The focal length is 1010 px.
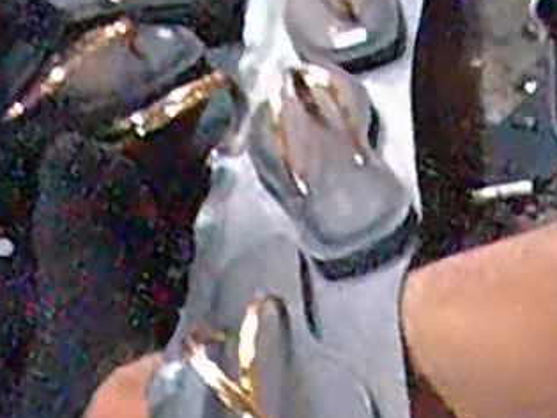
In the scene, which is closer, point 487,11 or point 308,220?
point 308,220

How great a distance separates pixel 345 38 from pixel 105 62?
184 mm

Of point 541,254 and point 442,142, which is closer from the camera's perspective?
point 541,254

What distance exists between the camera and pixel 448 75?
2.619ft

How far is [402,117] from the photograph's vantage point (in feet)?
2.152

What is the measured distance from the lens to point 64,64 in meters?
0.766

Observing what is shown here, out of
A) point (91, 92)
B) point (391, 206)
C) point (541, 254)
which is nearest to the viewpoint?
point (541, 254)

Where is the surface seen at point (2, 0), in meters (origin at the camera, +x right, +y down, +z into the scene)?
(-0.201, -0.152, 0.745)

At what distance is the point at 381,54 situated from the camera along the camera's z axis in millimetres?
734

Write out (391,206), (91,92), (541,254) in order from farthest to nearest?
(91,92), (391,206), (541,254)

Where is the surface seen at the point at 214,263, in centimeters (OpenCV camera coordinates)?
(-3.9, 3.3, 62.6)

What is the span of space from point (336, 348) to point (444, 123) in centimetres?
33.0

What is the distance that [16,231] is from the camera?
69.1cm

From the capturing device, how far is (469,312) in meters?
0.487

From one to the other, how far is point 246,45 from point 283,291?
311 mm

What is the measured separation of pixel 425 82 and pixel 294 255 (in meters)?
0.271

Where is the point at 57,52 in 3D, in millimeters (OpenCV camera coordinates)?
(-166, -118, 766)

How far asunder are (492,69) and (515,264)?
358 millimetres

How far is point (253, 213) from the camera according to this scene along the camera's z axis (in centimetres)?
63.3

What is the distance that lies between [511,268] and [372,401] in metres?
0.094

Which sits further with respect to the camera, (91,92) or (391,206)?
(91,92)

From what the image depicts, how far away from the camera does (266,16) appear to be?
819 millimetres

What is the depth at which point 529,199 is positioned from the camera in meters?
0.723
